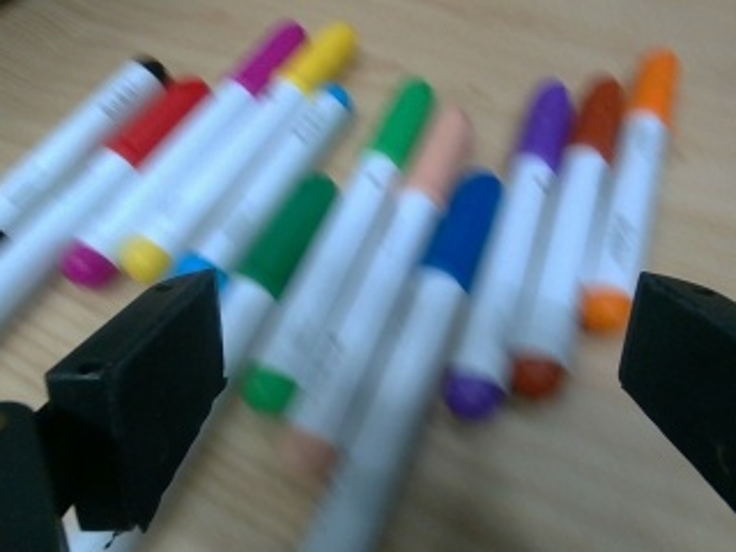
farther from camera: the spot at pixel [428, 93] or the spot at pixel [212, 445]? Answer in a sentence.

Of the spot at pixel [428, 93] and the spot at pixel [212, 445], the more remote from the camera is the spot at pixel [428, 93].

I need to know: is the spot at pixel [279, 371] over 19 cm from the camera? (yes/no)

no

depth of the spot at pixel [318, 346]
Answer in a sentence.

The spot at pixel [318, 346] appears at a camera distance of 13.4 cm.

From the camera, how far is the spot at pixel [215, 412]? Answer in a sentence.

Looking through the camera, the spot at pixel [215, 412] is about 13.6 cm away.

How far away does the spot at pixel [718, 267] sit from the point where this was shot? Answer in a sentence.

The image puts the spot at pixel [718, 267] at a depth of 16.4 cm.

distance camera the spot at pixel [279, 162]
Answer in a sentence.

The image puts the spot at pixel [279, 162] at a depth of 16.8 cm.

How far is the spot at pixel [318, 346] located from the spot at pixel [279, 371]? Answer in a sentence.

The straight-line distance between the spot at pixel [318, 346] and the spot at pixel [279, 371] is 1.2 cm.

